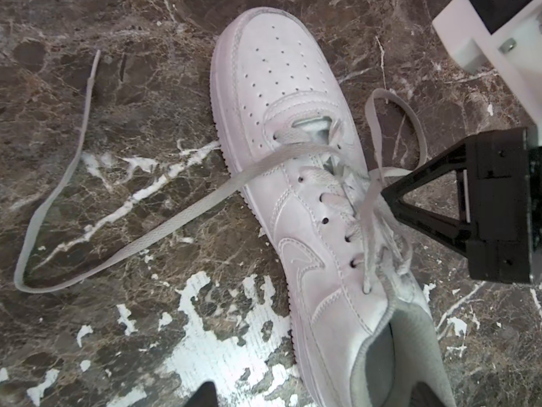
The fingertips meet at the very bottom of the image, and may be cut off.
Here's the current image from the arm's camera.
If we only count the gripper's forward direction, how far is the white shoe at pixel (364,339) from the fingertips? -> 0.060 meters
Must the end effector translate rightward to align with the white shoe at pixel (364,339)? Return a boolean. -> True
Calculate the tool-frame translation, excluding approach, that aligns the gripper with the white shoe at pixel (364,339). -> Right: 0.028 meters; down: 0.039 meters
